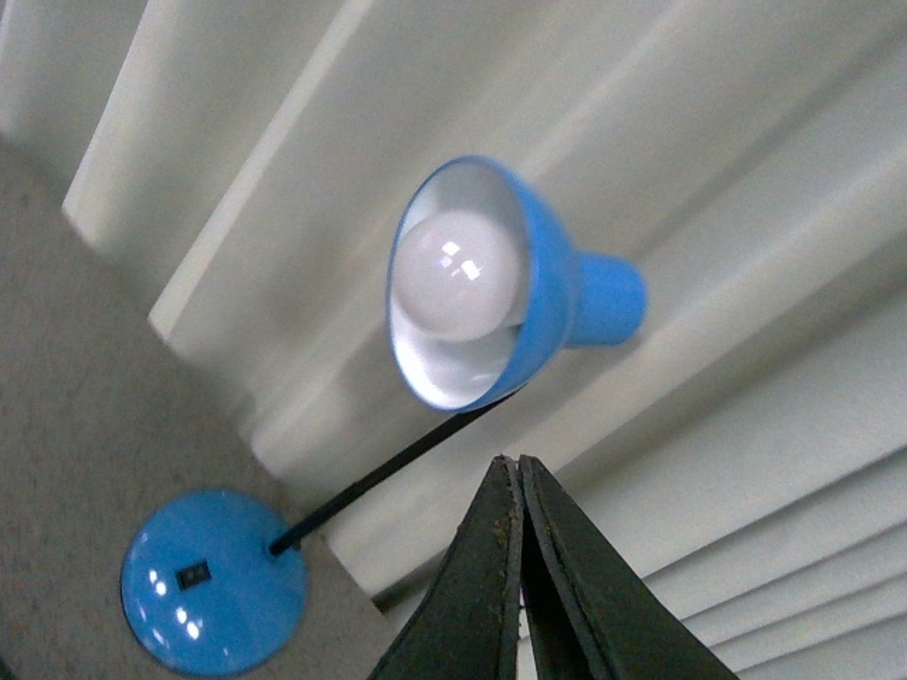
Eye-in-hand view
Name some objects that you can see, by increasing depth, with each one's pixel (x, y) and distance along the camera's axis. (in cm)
blue desk lamp: [486, 285], 23.8 cm
white curtain: [248, 170], 43.0 cm

